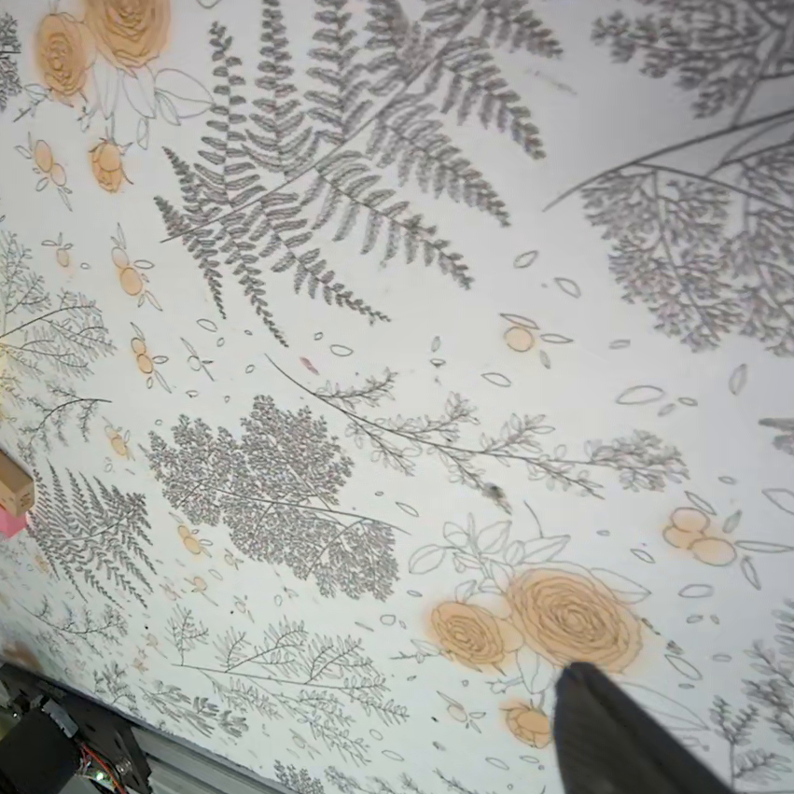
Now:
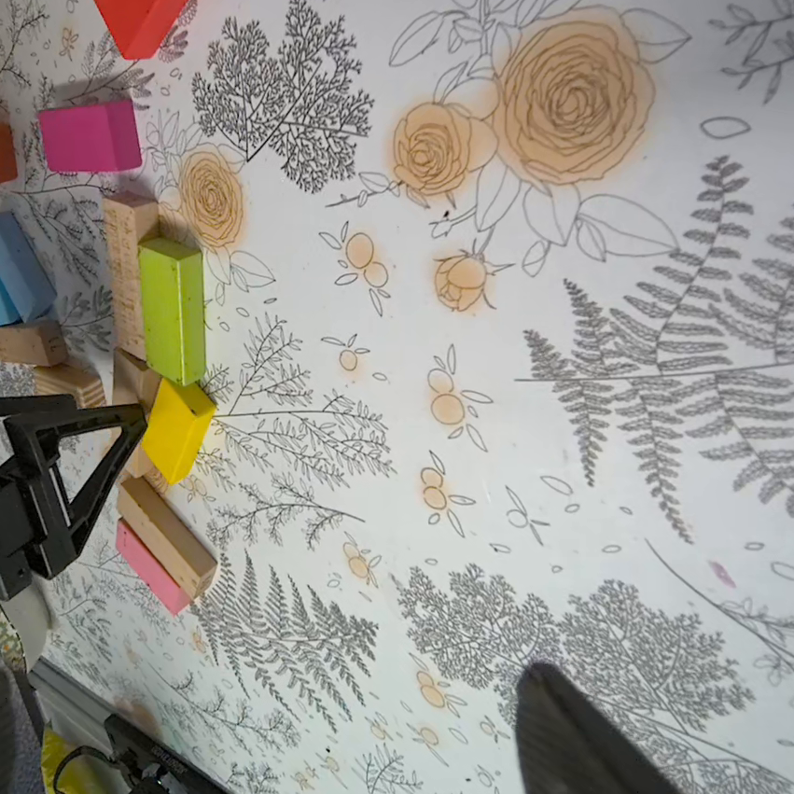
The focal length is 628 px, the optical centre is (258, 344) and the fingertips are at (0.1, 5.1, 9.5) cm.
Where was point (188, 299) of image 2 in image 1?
out of view
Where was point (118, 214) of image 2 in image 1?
out of view
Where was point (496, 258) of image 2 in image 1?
[122, 140]
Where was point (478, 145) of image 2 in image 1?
[86, 44]
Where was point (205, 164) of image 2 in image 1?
out of view
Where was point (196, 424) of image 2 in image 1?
out of view
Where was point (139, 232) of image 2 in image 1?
out of view
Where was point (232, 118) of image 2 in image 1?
out of view
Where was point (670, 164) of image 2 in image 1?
[190, 35]
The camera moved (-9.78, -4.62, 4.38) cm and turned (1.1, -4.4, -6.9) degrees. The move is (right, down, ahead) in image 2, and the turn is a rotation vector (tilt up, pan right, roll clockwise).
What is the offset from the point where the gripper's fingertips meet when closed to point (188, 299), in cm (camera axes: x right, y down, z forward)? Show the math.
Match in image 1: out of view, so can't triangulate
Estimated depth ≈ 28.7 cm
Right of the camera ≈ -3.2 cm
Down from the camera ≈ -1.9 cm
Offset = (right, down, depth) - fingertips = (-3.2, -1.9, 28.7) - (0.1, 5.1, 9.5) = (-3.3, -7.0, 19.2) cm
Between the fingers? no
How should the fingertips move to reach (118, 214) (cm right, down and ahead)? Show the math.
Match in image 1: out of view, so can't triangulate
Estimated depth ≈ 29.5 cm
Right of the camera ≈ -6.6 cm
Down from the camera ≈ -5.7 cm
Offset = (right, down, depth) - fingertips = (-6.6, -5.7, 29.5) - (0.1, 5.1, 9.5) = (-6.7, -10.8, 20.0) cm
Between the fingers? no
